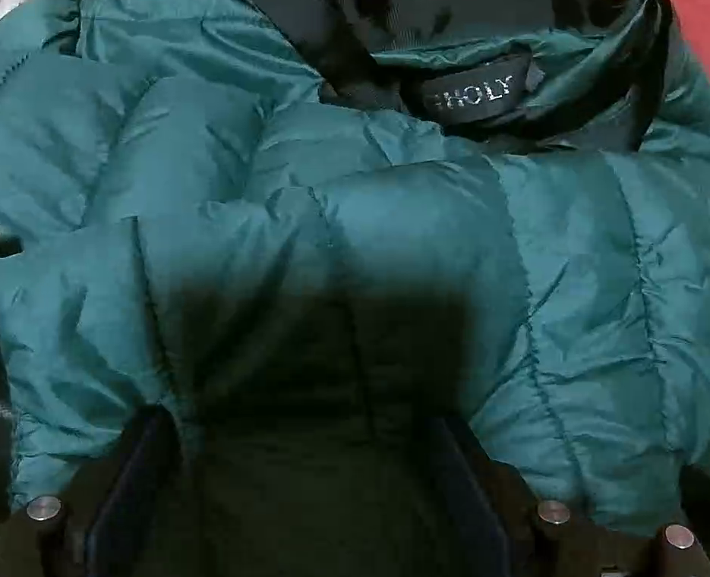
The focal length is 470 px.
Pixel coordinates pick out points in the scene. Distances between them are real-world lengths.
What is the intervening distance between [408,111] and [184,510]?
151 mm

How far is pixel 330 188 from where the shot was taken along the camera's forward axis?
0.111m

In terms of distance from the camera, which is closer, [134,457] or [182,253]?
[134,457]

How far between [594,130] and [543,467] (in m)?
0.144

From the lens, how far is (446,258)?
110 millimetres

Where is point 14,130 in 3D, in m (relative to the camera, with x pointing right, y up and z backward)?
(-0.105, 0.052, -0.113)

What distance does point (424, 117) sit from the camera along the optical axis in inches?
6.66

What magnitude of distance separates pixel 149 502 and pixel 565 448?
0.093 metres

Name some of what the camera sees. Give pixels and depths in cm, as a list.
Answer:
- green quilted puffer jacket (341, 235): 10.7 cm

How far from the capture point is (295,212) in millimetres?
107

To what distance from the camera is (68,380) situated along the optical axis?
85 millimetres

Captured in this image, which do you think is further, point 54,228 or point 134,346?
point 54,228

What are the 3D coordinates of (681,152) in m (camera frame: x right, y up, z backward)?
(0.147, 0.061, -0.166)

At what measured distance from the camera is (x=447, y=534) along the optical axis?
0.088 m

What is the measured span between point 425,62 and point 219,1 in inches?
3.26

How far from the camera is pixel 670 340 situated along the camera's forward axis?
0.119 m

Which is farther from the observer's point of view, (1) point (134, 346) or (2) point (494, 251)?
(2) point (494, 251)

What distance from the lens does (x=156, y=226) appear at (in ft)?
0.322
